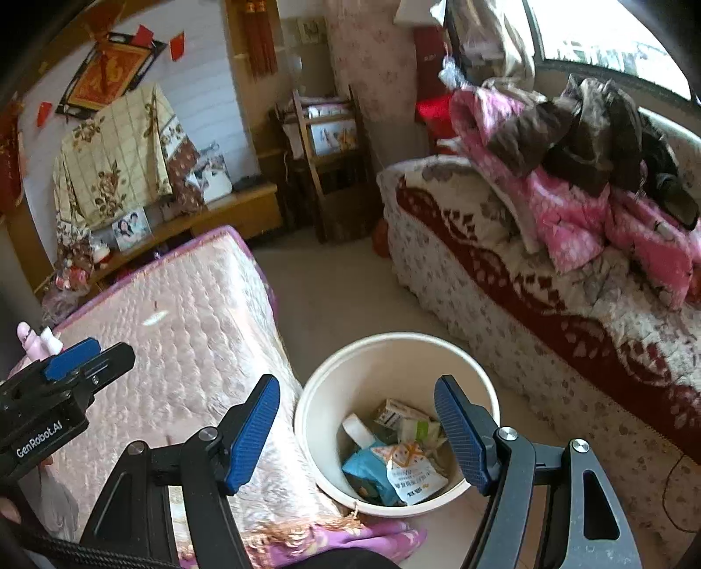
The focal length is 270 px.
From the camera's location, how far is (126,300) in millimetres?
533

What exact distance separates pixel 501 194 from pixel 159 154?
63.63 inches

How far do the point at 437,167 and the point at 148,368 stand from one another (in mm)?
789

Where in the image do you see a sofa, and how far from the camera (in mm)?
(548,298), 404 mm

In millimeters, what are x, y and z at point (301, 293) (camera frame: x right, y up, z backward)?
(-234, 76, -1208)

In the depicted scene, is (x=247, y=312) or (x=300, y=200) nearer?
(x=247, y=312)

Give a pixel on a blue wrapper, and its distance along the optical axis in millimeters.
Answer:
(364, 471), 414 millimeters

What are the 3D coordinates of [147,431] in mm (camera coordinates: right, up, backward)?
(-251, -148, -234)

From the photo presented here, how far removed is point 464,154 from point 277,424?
69.6cm

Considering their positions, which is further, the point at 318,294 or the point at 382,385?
the point at 318,294

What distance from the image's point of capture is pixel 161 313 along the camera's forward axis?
436 mm

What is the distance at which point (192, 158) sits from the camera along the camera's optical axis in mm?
1181

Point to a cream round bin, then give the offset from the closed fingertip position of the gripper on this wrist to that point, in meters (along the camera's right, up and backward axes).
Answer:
(456, 350), offset (0.148, -0.022, -0.239)

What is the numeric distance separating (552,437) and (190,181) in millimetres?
1980

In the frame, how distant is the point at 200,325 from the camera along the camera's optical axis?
0.38 meters

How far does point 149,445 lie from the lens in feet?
0.71

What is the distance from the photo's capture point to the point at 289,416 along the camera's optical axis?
12.57 inches

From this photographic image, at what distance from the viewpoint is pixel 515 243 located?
492mm

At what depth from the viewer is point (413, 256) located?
86.5 centimetres

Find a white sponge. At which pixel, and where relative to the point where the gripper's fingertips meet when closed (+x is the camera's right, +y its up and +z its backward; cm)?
(357, 431), offset (0.8, -18.3, -32.5)

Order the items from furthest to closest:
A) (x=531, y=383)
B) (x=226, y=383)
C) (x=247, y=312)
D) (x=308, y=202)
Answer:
(x=308, y=202) > (x=531, y=383) > (x=247, y=312) > (x=226, y=383)
